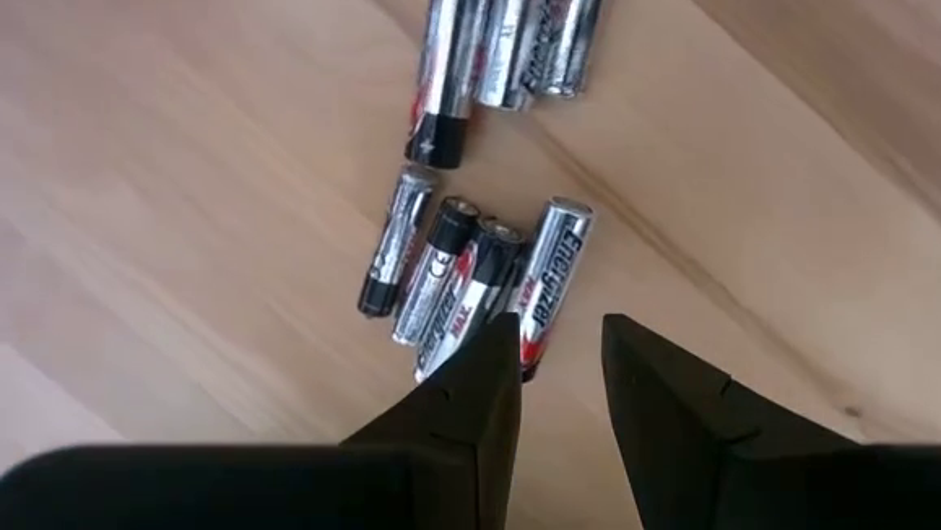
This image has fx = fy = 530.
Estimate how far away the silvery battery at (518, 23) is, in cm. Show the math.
Physical size ≈ 1.5 cm
Endpoints: (489, 17), (554, 31)
Size in pixels = √((554 - 489)² + (31 - 17)²) = 66 px
Depth = focal length × physical size / size in pixels = 530 × 1.5 / 66 = 12.0 cm
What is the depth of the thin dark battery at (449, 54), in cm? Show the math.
Physical size ≈ 1.3 cm
Endpoints: (423, 50), (478, 60)
Size in pixels = √((478 - 423)² + (60 - 50)²) = 56 px
Depth = focal length × physical size / size in pixels = 530 × 1.3 / 56 = 12.3 cm
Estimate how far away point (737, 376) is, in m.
0.136
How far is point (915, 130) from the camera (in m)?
0.112
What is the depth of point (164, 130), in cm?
15.7
